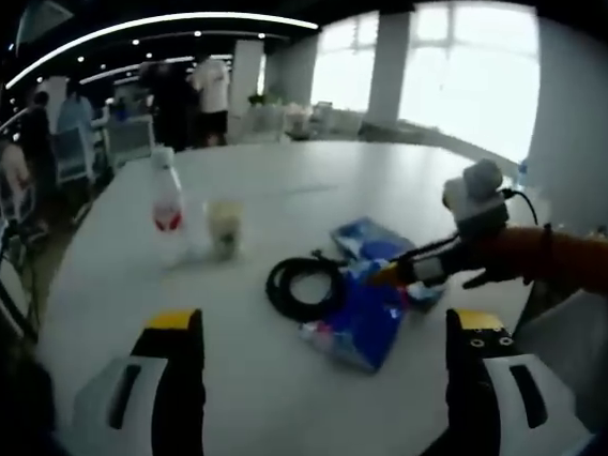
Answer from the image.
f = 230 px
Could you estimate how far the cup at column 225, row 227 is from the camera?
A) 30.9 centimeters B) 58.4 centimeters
A)

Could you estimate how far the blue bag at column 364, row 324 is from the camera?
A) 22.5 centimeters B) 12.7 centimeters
A)

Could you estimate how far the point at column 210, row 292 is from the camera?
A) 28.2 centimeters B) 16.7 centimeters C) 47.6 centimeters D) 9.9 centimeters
A)

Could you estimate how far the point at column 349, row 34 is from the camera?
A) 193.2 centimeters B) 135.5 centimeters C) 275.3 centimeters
C)

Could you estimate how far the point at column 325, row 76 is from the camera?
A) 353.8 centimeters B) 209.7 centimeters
A)

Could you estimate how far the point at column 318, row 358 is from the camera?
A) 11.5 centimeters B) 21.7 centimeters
B)

